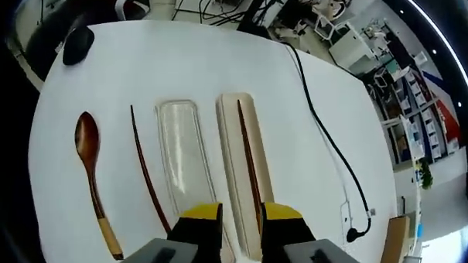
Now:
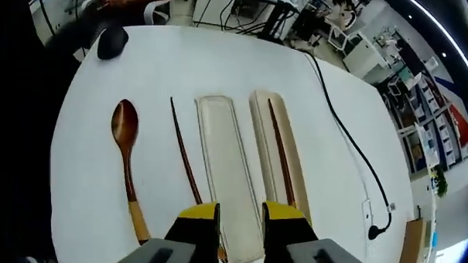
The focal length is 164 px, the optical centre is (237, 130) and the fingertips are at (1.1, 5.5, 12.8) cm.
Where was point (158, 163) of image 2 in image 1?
[120, 177]
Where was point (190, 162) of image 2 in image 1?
[150, 175]
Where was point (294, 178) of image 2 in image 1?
[261, 184]
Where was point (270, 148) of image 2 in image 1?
[236, 152]
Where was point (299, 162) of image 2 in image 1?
[267, 166]
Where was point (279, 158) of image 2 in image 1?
[246, 163]
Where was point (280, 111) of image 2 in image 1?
[249, 113]
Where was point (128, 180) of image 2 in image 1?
[94, 196]
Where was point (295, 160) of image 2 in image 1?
[262, 164]
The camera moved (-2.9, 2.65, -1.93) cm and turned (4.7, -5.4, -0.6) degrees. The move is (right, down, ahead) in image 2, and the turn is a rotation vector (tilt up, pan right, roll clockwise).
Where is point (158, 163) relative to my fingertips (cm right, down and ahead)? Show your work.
Same point in image 1: (120, 177)
Lens distortion: too large to triangulate
Depth ≈ 18.0 cm
Right of the camera ≈ -9.6 cm
Down from the camera ≈ 4.0 cm
From the fingertips = (right, down, depth) - fingertips = (-9.6, 4.0, 18.0) - (1.1, 5.5, 12.8) = (-10.7, -1.5, 5.2) cm
Between the fingers? no
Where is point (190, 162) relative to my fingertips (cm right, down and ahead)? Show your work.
Same point in image 1: (150, 175)
Lens distortion: too large to triangulate
Depth ≈ 19.4 cm
Right of the camera ≈ -5.9 cm
Down from the camera ≈ 4.0 cm
From the fingertips = (right, down, depth) - fingertips = (-5.9, 4.0, 19.4) - (1.1, 5.5, 12.8) = (-7.0, -1.5, 6.6) cm
Between the fingers? no
